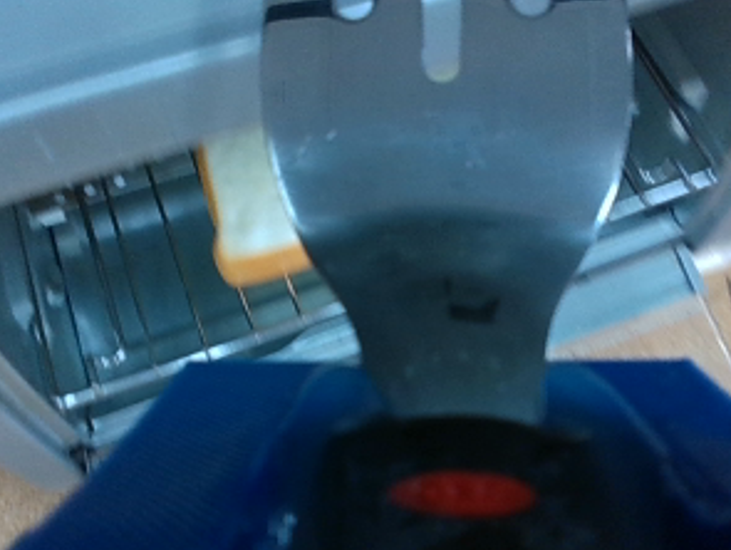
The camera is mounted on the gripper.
Is the rack near (x=115, y=281) at less than 16 centimeters from the camera? no
